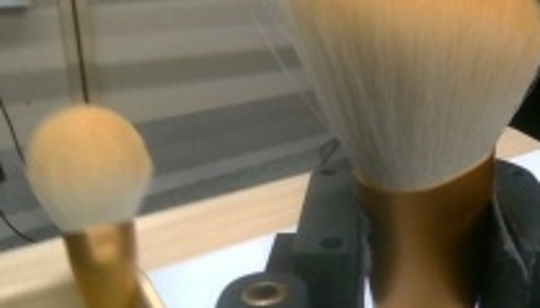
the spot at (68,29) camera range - 1.44 metres.
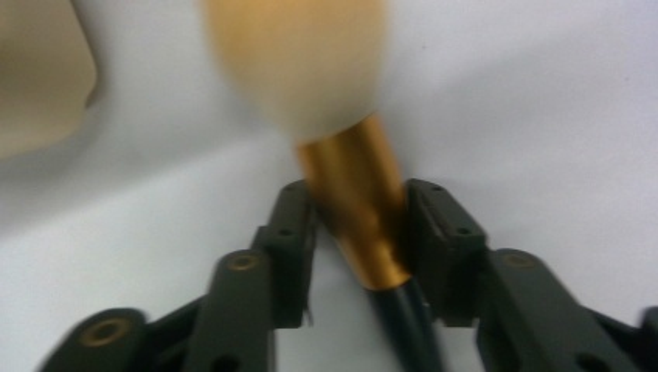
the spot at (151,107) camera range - 0.10 metres.
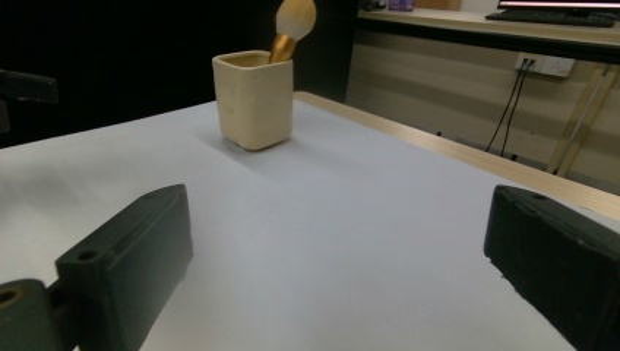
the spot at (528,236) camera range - 0.08 metres.
